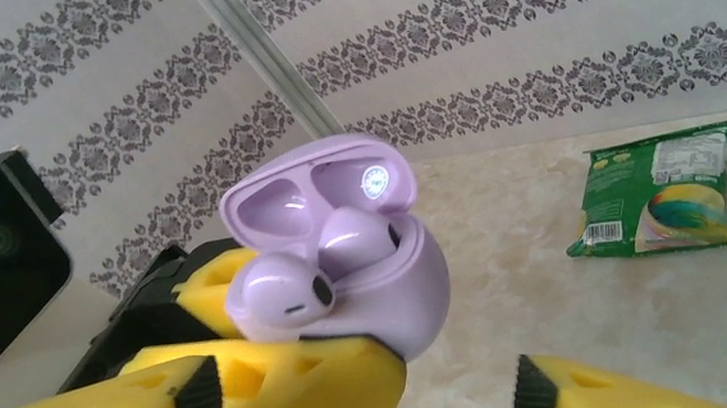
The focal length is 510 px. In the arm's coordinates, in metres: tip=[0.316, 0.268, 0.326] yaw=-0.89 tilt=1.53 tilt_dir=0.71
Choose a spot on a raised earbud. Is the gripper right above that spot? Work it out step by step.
Raised earbud: pixel (283, 294)
Going straight down, the gripper lands: below the image
Error right in the image: about -0.009 m
Error up in the image: about 0.015 m
Image right, in the arm's axes = (cos(yaw), sin(yaw)) = (cos(-0.89), sin(-0.89)) = (0.629, -0.777)
Image up, in the arm's axes = (-sin(yaw), cos(yaw)) = (0.777, 0.629)
Move = error right * image right + error up * image up = -0.009 * (0.629, -0.777) + 0.015 * (0.777, 0.629) = (0.006, 0.016) m
New position = tip + move = (0.316, 0.268) + (0.006, 0.016) = (0.322, 0.284) m
Length of the move = sqrt(0.006^2 + 0.016^2) = 0.017 m
Lined up (within 0.02 m)? 0.017 < 0.02, so yes
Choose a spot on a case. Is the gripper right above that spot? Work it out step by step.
Case: pixel (398, 275)
Going straight down, the gripper lands: below the image
Error right in the image: about 0.013 m
Error up in the image: about 0.014 m
Image right, in the arm's axes = (cos(yaw), sin(yaw)) = (cos(-0.89), sin(-0.89)) = (0.629, -0.777)
Image up, in the arm's axes = (-sin(yaw), cos(yaw)) = (0.777, 0.629)
Move = error right * image right + error up * image up = 0.013 * (0.629, -0.777) + 0.014 * (0.777, 0.629) = (0.019, -0.001) m
New position = tip + move = (0.316, 0.268) + (0.019, -0.001) = (0.335, 0.267) m
Length of the move = sqrt(0.019^2 + (-0.001)^2) = 0.019 m
Lined up (within 0.02 m)? 0.019 < 0.02, so yes
